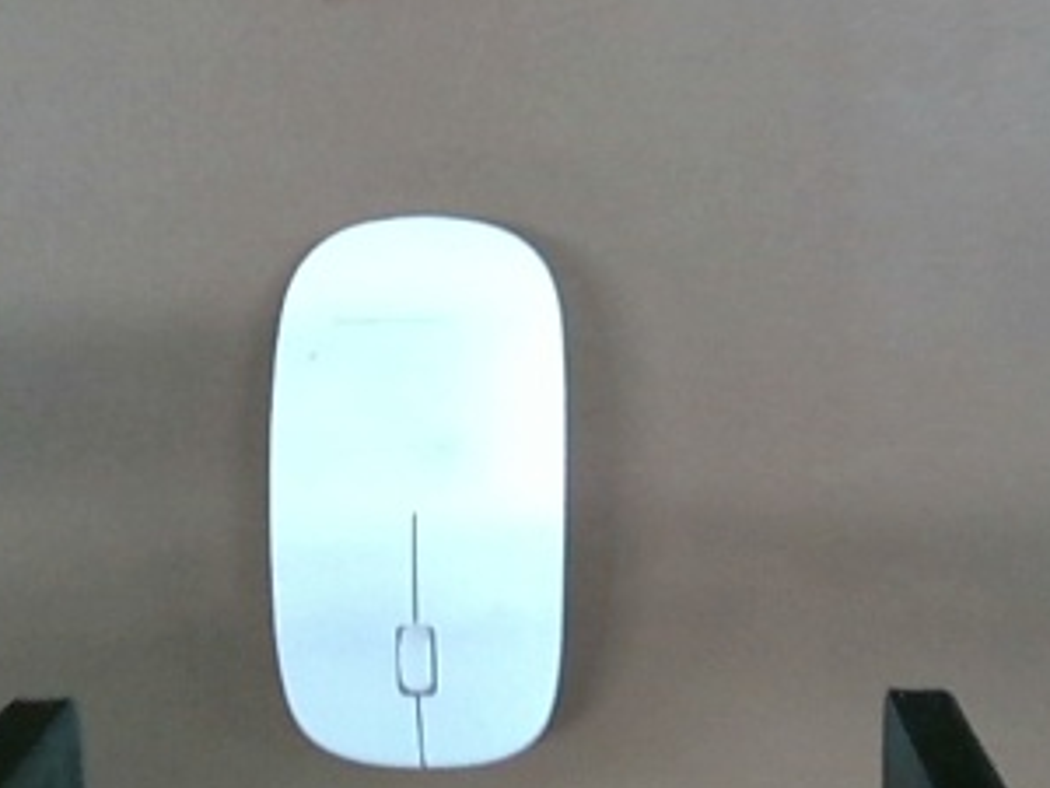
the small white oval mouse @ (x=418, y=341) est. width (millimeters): 58
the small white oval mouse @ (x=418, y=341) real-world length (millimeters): 111
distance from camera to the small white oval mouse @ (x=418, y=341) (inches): 10.5
